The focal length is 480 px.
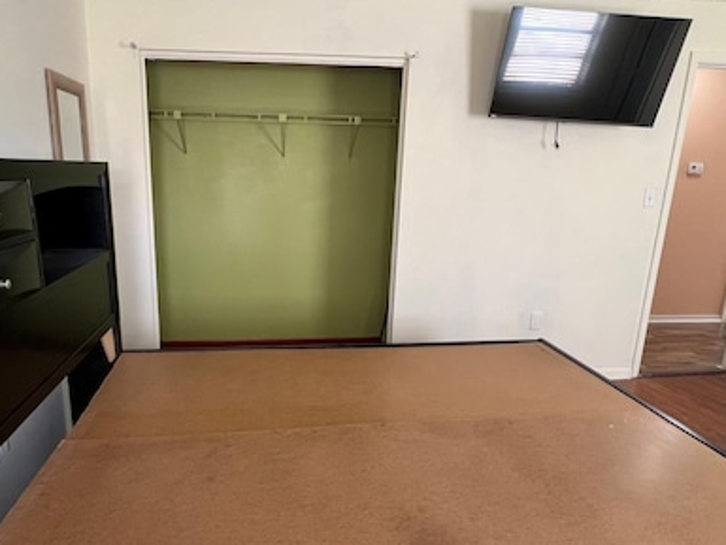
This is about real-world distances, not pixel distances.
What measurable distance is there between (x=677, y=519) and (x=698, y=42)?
3072mm

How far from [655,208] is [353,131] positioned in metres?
2.01

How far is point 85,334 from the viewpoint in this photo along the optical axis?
4.55 feet

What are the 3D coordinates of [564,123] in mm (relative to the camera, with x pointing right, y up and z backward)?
(1174, 887, -3041)

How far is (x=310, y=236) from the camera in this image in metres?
3.49

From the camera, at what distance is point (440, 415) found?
1.39m

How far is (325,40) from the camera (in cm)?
269

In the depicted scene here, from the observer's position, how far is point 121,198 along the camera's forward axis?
8.68 ft

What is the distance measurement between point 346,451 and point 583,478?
0.55m

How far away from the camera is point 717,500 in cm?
113

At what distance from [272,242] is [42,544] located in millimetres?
2743

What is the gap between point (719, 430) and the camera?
2.90m

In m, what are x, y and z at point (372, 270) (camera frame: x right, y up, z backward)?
(0.04, 0.01, -3.65)

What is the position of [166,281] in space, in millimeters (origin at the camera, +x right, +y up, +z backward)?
(-1449, -71, -3332)

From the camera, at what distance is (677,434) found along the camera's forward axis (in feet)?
4.55

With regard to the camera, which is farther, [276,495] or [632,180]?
[632,180]

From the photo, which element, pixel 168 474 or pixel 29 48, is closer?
pixel 168 474

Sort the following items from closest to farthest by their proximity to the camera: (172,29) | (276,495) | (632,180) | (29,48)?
(276,495) < (29,48) < (172,29) < (632,180)

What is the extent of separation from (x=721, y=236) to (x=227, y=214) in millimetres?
4337

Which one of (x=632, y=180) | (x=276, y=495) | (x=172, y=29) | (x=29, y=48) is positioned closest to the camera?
(x=276, y=495)

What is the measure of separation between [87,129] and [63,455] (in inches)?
77.9

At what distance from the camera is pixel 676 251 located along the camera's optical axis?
4.63m

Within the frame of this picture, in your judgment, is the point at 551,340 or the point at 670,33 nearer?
the point at 670,33
